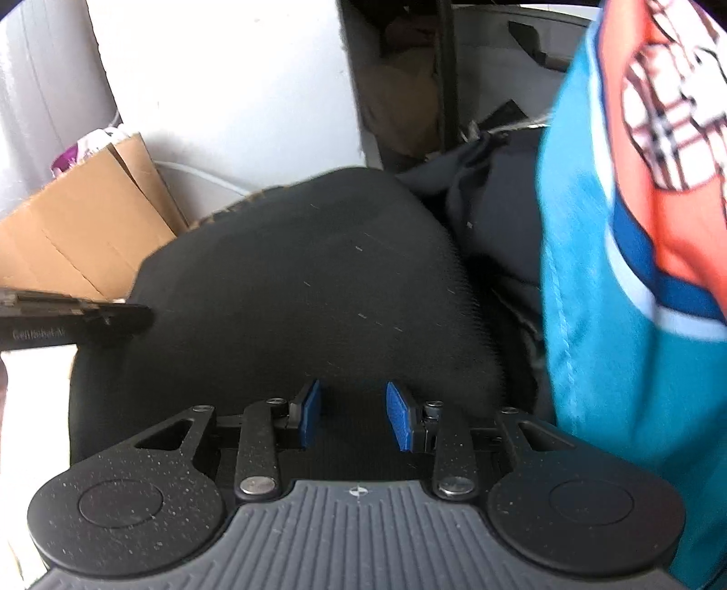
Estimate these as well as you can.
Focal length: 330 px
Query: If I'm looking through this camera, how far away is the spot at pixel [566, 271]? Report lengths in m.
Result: 0.105 m.
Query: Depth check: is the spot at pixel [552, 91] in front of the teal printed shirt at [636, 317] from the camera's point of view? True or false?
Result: False.
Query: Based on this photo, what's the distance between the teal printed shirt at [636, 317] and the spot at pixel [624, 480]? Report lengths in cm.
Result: 5.2 cm.
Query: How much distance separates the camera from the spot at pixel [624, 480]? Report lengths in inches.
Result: 1.8 in.
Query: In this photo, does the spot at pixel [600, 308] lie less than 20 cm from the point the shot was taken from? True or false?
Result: True.
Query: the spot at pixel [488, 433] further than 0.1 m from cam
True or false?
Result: False.
